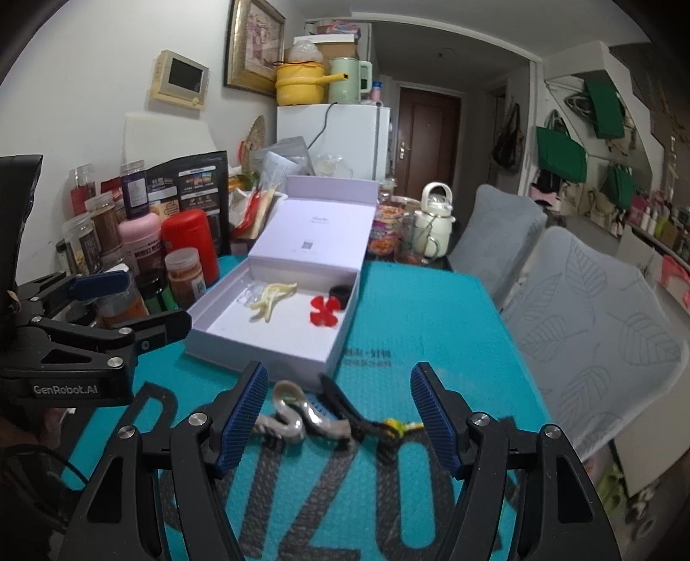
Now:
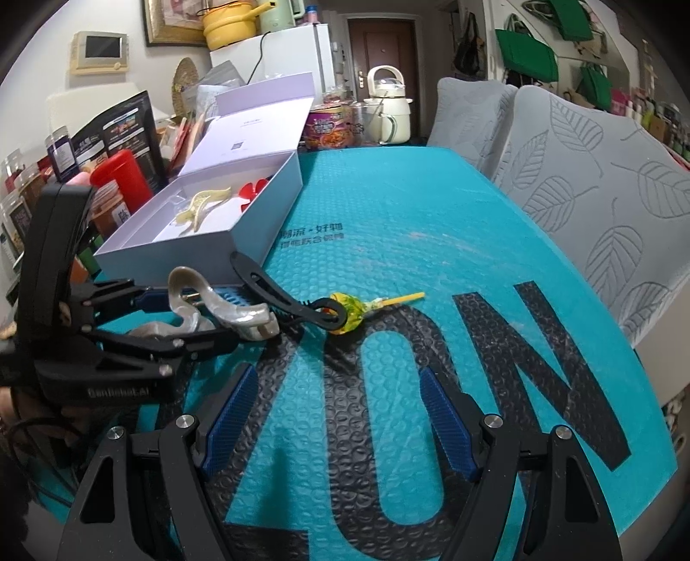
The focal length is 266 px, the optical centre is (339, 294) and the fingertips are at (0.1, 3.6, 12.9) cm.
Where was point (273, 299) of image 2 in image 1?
[348, 413]
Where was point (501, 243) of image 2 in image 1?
[497, 384]
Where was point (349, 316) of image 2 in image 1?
[398, 435]
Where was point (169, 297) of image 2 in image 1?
[273, 400]
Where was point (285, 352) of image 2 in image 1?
[351, 448]
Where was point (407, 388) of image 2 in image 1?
[422, 477]
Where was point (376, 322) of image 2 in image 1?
[409, 436]
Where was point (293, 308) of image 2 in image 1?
[362, 423]
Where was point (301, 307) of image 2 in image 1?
[368, 424]
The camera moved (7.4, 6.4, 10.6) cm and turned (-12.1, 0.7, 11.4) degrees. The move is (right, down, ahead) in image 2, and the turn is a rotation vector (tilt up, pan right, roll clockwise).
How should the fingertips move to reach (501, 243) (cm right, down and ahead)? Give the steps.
Match in image 1: (497, 384)
Lens distortion: too large to triangulate
Estimated depth ≈ 23.0 cm
Right of the camera ≈ 16.4 cm
Down from the camera ≈ -5.2 cm
Offset = (right, down, depth) − fingertips = (16.4, -5.2, 23.0) − (0.1, 3.6, 12.9) = (16.3, -8.8, 10.1) cm
If I closed now, would that point be between the fingertips? no
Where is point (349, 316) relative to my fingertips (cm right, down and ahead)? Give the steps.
Match in image 1: (398, 435)
Lens distortion: too large to triangulate
Estimated depth ≈ 16.6 cm
Right of the camera = (x − centre x) × depth ÷ focal length = (349 − 339) × 16.6 ÷ 266 = 0.6 cm
Down from the camera = (y − centre y) × depth ÷ focal length = (316 − 294) × 16.6 ÷ 266 = 1.4 cm
Offset = (right, down, depth) − fingertips = (0.6, 1.4, 16.6) − (0.1, 3.6, 12.9) = (0.5, -2.2, 3.7) cm
If I closed now, would that point be between the fingertips? no
